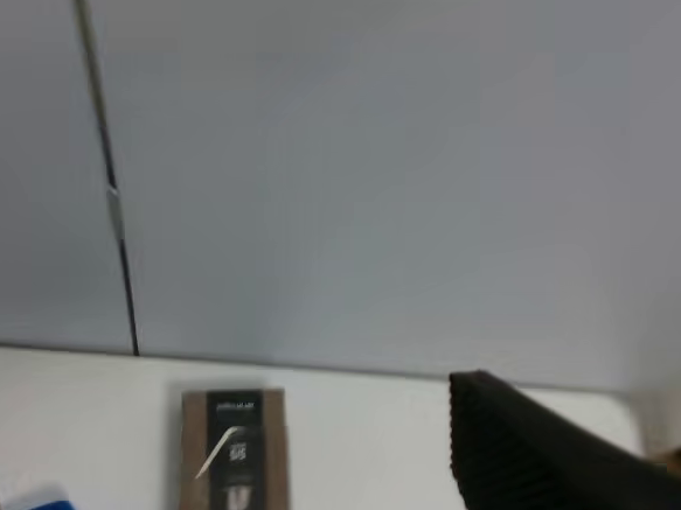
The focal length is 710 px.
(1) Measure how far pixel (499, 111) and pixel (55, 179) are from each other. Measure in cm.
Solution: 22.6 centimeters
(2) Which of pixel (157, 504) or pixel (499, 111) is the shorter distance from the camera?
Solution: pixel (499, 111)
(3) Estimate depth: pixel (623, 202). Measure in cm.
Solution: 38.8 centimeters
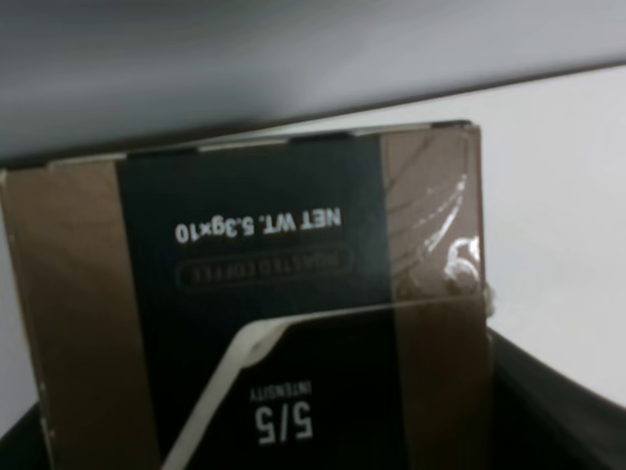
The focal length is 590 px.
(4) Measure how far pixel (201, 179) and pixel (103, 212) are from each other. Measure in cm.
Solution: 1.3 centimeters
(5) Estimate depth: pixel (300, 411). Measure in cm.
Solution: 8.5 centimeters
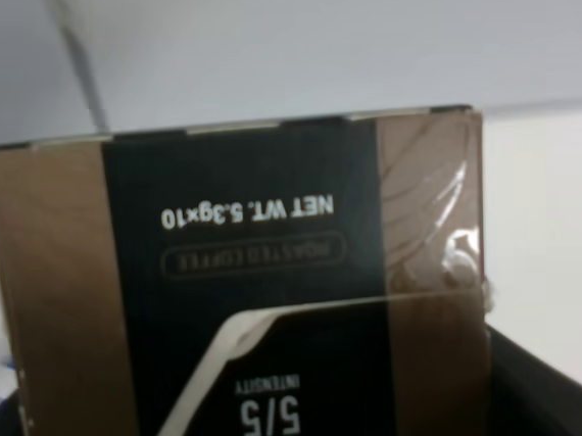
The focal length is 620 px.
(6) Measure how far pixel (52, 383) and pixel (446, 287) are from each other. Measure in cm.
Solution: 5.5 centimeters
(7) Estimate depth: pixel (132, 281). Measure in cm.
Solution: 8.2 centimeters
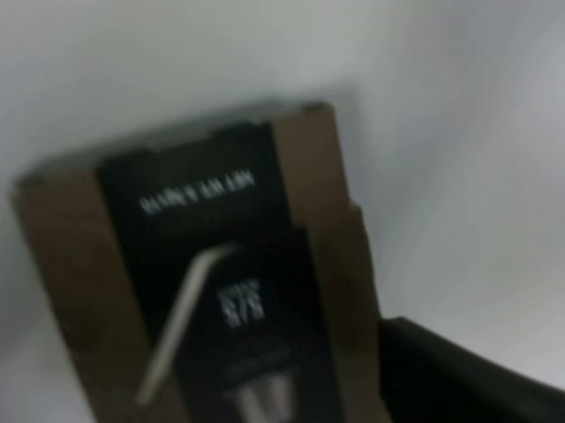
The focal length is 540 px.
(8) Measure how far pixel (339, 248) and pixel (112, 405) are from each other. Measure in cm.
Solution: 6.3 centimeters
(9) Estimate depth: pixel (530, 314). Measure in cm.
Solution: 18.9 centimeters
